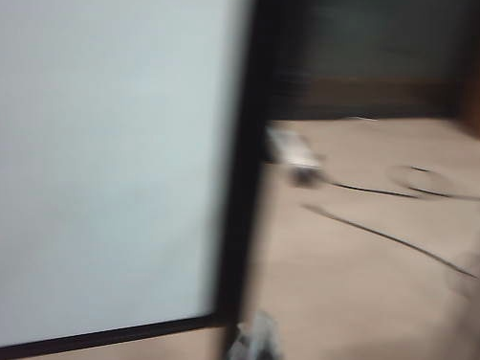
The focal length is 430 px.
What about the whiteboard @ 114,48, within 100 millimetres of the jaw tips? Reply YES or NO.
NO
